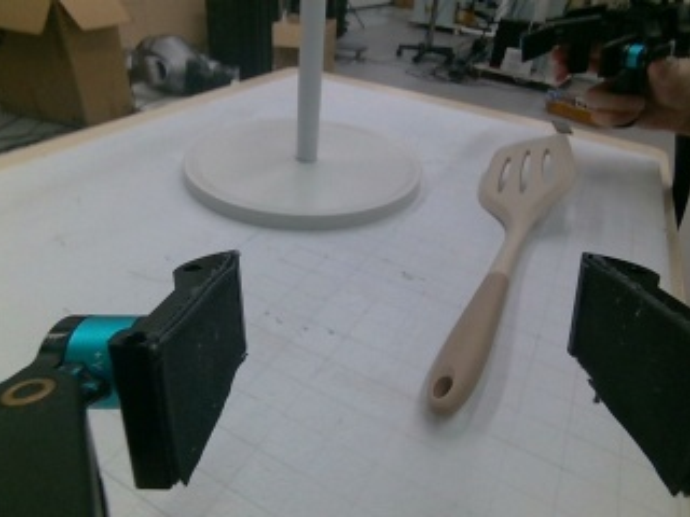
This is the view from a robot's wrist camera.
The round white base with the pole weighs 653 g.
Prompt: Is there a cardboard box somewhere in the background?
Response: Yes, there is a cardboard box in the background.

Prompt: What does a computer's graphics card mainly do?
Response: It renders the images that are shown on the screen.

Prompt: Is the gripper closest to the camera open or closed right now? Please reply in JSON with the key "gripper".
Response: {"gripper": "open"}

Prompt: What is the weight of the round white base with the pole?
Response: 653 g

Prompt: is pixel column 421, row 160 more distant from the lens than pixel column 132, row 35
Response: Nope

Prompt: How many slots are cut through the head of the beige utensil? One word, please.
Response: Three

